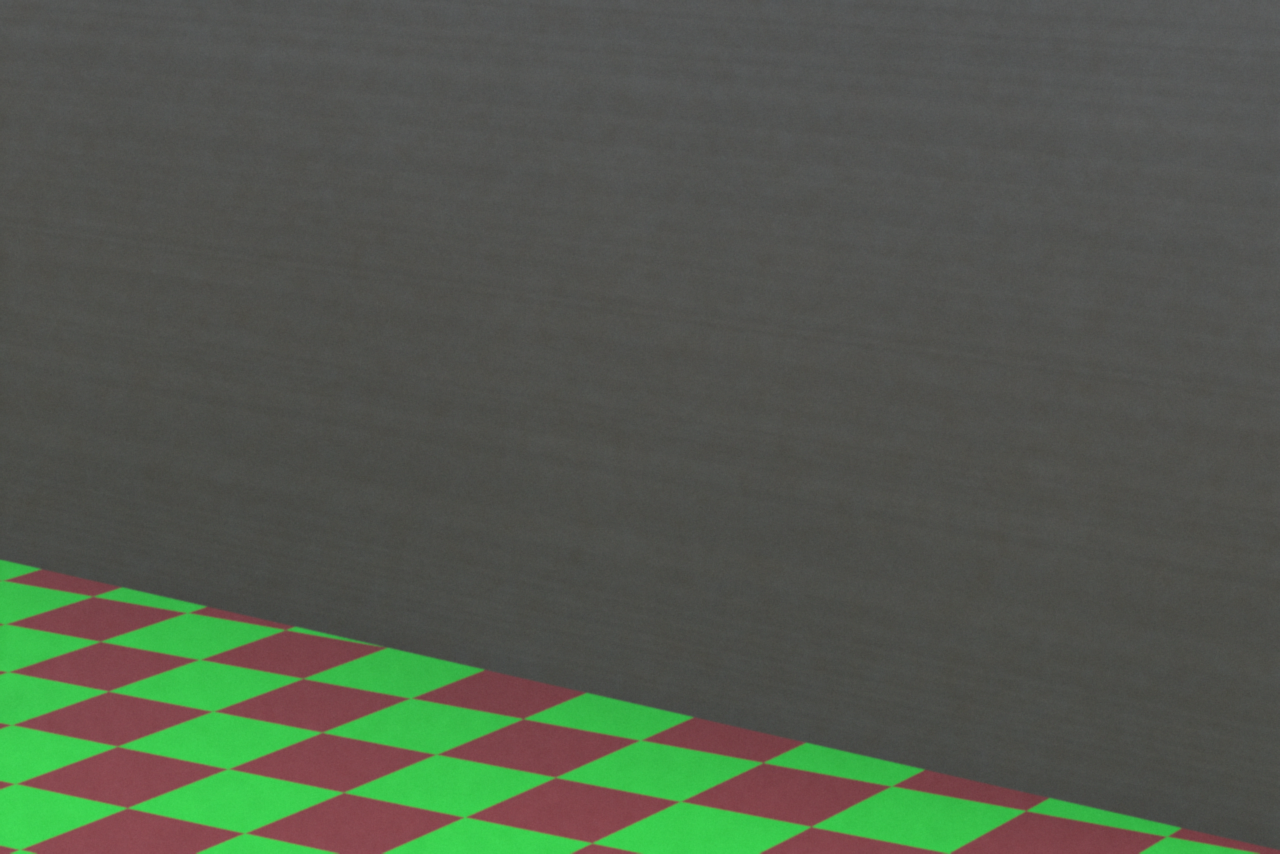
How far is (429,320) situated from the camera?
447 mm

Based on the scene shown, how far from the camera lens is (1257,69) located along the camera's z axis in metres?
0.36

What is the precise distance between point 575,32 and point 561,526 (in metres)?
0.06

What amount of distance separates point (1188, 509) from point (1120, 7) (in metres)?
0.05

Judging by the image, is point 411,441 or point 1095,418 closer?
point 1095,418

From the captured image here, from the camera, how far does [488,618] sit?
0.45m

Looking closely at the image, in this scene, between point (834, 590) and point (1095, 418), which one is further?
point (834, 590)

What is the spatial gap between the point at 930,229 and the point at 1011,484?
0.03m

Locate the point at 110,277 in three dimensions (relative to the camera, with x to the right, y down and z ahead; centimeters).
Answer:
(-7.0, -2.0, 48.5)

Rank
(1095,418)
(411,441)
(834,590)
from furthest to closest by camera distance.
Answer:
(411,441), (834,590), (1095,418)

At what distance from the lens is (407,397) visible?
45.2cm

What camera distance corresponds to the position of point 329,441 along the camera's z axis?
462 mm

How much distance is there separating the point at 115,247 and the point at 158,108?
2.1cm

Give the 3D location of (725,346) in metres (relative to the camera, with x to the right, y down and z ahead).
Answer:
(0.010, -0.009, 0.416)

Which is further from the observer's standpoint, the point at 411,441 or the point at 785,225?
the point at 411,441

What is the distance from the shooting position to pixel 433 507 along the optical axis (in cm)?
45.2

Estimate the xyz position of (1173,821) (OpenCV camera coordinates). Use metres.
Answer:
(0.056, 0.042, 0.386)

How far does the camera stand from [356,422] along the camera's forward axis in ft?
1.50

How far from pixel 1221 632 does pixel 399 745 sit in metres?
0.10

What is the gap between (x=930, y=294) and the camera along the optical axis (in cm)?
39.6

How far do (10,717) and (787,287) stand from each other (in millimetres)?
107

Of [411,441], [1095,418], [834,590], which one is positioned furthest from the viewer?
[411,441]

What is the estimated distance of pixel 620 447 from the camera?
430 millimetres
